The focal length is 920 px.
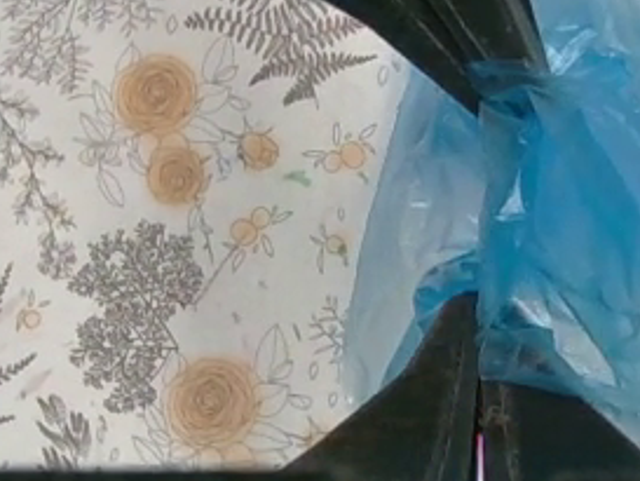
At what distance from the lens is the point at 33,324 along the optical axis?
1.460ft

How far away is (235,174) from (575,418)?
36.0 centimetres

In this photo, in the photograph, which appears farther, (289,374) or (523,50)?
(289,374)

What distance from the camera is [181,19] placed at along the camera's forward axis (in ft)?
1.505

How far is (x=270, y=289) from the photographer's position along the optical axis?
0.431 meters

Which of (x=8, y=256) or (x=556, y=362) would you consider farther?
(x=8, y=256)

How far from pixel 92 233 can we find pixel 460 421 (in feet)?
1.228

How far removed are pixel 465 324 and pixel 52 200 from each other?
0.357 metres

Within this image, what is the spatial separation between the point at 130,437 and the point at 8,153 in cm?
14.5

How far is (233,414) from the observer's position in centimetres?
42.4

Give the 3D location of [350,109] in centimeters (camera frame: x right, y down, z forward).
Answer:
(1.5, -6.2, 43.9)

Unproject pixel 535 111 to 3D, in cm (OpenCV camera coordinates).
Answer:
(3.2, -1.9, 13.3)

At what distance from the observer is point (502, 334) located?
0.120 metres

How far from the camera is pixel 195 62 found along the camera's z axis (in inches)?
17.88

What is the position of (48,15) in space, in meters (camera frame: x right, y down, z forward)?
(-0.129, -0.109, 0.469)

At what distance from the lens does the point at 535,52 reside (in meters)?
0.138

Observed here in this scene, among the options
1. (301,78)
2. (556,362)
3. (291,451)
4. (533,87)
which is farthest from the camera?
(301,78)

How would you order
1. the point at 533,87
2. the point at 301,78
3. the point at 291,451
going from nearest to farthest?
the point at 533,87 < the point at 291,451 < the point at 301,78

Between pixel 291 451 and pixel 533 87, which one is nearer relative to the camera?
pixel 533 87

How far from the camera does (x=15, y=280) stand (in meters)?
0.450

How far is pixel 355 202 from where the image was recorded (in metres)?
0.431

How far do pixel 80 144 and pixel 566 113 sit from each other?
358mm
